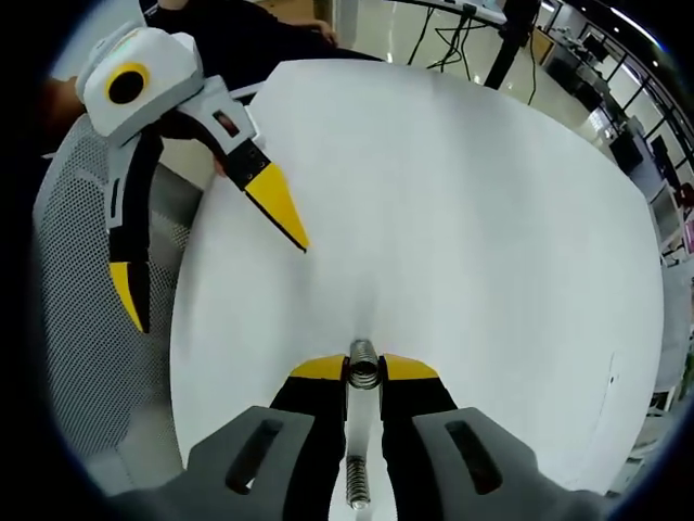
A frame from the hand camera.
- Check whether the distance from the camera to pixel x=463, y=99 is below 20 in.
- Yes
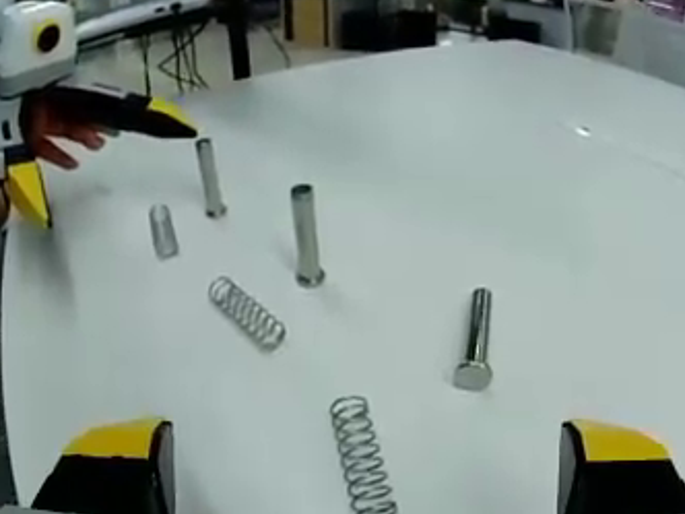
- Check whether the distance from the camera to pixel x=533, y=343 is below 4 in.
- No
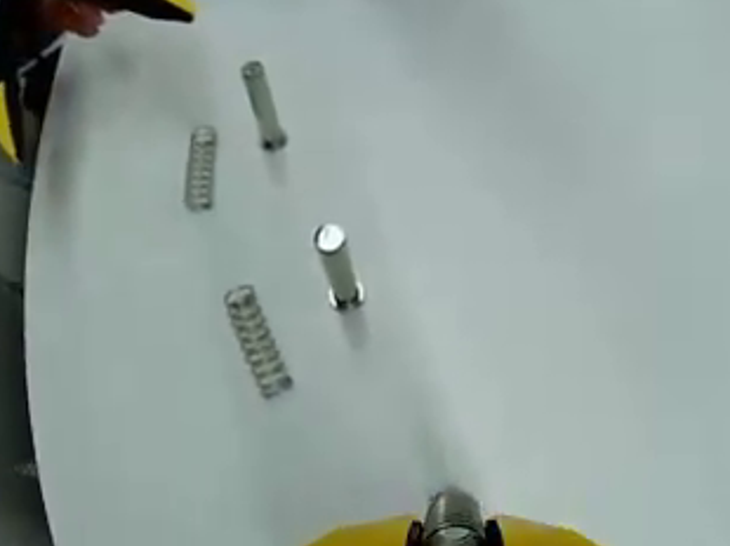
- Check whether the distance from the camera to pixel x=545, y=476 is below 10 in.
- Yes
